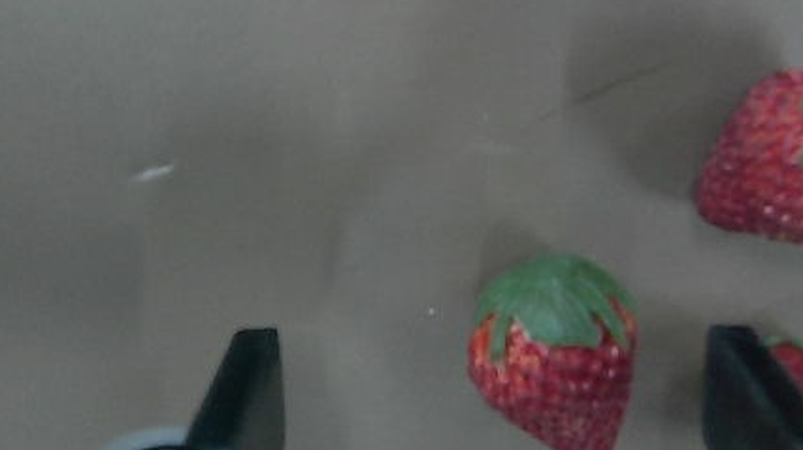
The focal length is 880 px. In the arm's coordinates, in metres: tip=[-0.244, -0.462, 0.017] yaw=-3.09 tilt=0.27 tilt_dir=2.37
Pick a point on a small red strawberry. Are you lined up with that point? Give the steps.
Small red strawberry: pixel (555, 334)
Spot straight below the gripper: (493, 365)
Error right in the image ≈ 0.008 m
Error up in the image ≈ 0.012 m
Image right, in the arm's axes = (cos(yaw), sin(yaw)) = (cos(-3.09), sin(-3.09)) = (-0.999, -0.052)
Image up, in the arm's axes = (-sin(yaw), cos(yaw)) = (0.052, -0.999)
Move = error right × image right + error up × image up = 0.008 × (-0.999, -0.052) + 0.012 × (0.052, -0.999) = (-0.007, -0.012) m
Target = tip + move = (-0.244, -0.462) + (-0.007, -0.012) = (-0.251, -0.474) m
Length of the move = √((-0.007)² + (-0.012)²) = 0.014 m
Lined up (within 0.02 m)? 0.014 < 0.02, so yes
